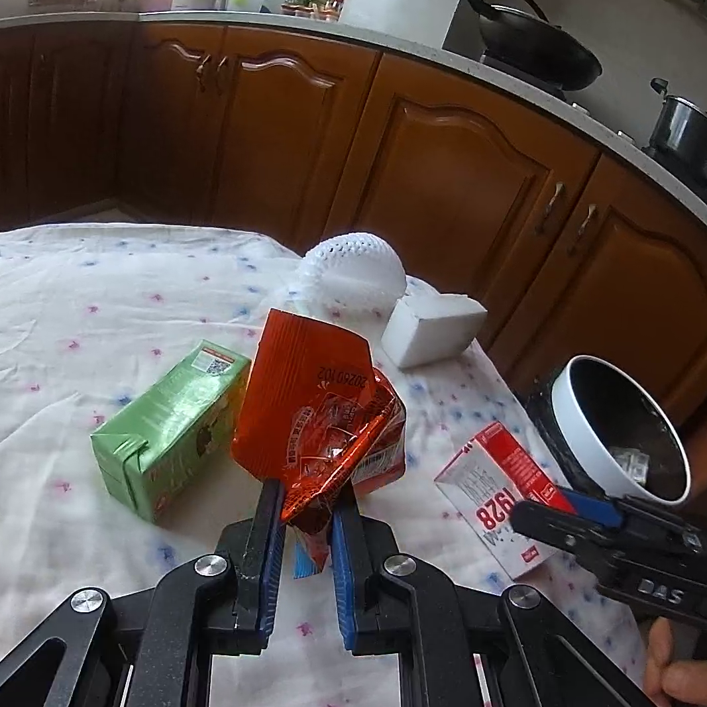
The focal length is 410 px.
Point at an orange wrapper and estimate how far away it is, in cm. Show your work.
Position in the image: (320, 420)
Edges: (298, 529), (351, 333)
Size in pixels = √((351 - 298)² + (529 - 333)²) = 203 px
Actual size ≈ 5.9 cm
Depth = focal length · actual size / size in pixels = 410 · 5.9 / 203 = 11.9 cm
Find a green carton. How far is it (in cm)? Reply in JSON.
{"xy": [154, 444], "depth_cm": 15.7}
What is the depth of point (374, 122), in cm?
68.0
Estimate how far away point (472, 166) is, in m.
0.619
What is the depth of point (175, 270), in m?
0.316
